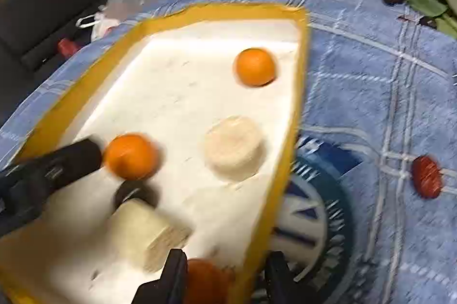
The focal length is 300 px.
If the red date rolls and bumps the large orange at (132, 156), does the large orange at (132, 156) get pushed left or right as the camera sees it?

left

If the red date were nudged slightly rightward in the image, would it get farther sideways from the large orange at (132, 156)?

yes

